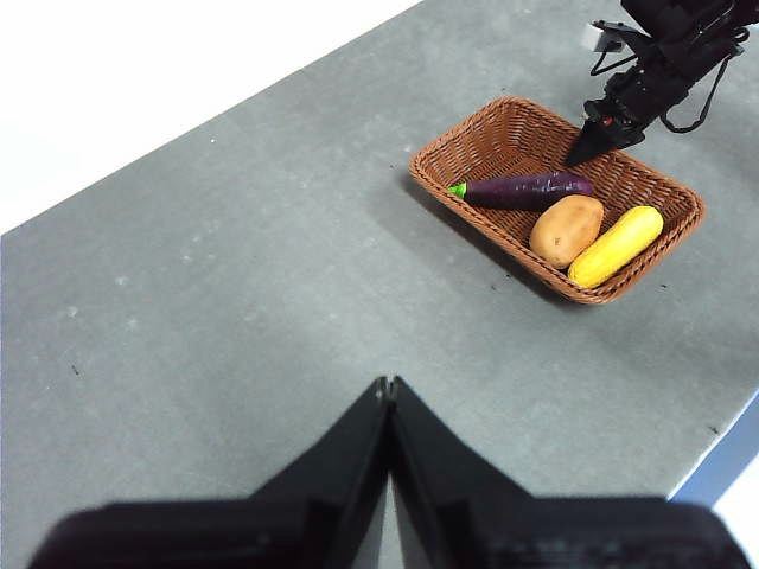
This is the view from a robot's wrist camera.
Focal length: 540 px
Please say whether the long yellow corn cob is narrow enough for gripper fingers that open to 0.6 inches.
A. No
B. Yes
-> A
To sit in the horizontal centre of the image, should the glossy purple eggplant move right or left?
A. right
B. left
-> B
